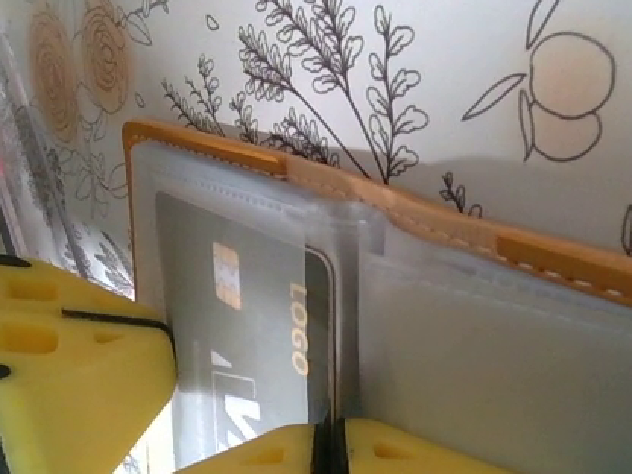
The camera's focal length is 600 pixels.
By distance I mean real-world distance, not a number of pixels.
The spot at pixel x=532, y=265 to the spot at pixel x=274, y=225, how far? Close to 4.0 cm.
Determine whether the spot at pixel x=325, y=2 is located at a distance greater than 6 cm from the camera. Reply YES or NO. YES.
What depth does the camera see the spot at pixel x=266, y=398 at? About 10.2 cm.
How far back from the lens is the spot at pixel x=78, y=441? It's roughly 10.5 cm from the lens.
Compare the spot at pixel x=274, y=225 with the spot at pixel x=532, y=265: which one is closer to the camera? The spot at pixel x=532, y=265 is nearer.
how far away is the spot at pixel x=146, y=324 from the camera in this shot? It's 12.4 cm away.
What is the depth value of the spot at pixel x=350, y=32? Looks like 8.3 cm.
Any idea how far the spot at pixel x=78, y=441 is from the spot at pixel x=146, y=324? 2.7 cm or so.
